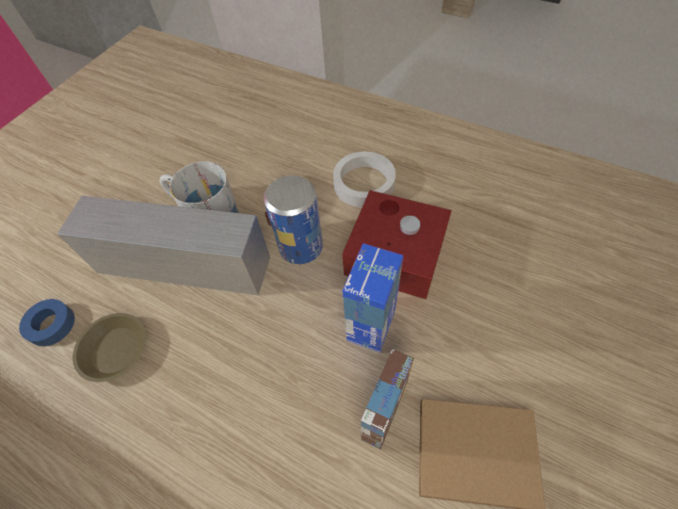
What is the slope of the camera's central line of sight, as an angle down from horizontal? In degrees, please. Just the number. 57
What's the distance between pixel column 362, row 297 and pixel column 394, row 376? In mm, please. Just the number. 84
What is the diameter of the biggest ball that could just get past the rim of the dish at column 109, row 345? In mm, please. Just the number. 84
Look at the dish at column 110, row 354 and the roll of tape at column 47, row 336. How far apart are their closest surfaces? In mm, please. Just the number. 31
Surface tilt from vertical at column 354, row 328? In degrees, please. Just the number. 0
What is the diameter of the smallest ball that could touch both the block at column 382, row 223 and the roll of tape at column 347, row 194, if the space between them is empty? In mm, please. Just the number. 13
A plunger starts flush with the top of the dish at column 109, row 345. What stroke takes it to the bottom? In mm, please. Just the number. 14
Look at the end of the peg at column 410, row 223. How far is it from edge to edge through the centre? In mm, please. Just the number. 26
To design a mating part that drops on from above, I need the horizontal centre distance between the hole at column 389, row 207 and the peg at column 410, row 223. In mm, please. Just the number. 42
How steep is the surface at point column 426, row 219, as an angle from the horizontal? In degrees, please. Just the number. 0
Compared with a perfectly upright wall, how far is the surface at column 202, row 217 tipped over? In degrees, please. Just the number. 90
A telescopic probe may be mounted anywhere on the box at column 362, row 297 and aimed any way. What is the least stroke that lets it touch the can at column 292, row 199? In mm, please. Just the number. 94
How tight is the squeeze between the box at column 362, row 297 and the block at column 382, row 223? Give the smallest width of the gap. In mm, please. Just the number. 29
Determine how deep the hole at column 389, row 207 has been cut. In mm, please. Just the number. 15
